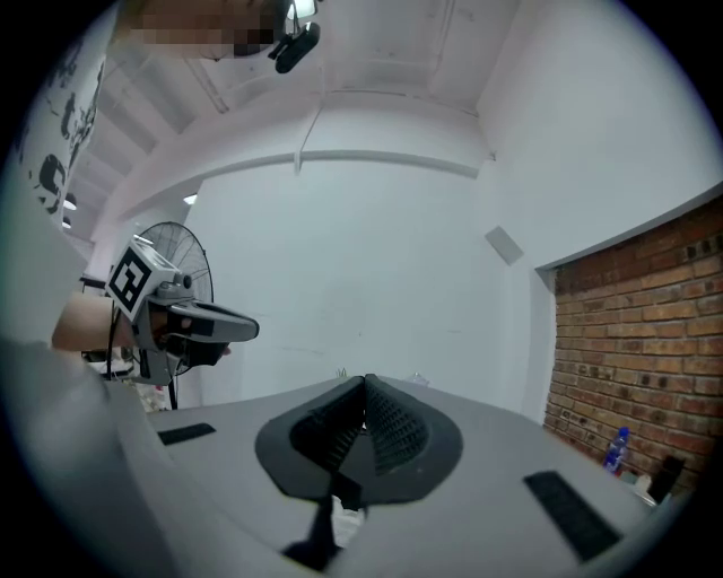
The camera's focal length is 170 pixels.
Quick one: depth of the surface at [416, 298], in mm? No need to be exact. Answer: 921
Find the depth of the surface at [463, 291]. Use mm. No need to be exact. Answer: 921
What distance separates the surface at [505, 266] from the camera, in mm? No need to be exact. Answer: 942
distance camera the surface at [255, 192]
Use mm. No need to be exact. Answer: 1088
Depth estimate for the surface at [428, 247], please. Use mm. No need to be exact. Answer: 970
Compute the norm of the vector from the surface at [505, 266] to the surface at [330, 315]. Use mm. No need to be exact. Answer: 1165
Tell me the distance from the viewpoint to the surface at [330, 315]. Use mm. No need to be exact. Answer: 919
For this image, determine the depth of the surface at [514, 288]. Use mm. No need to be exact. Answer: 864
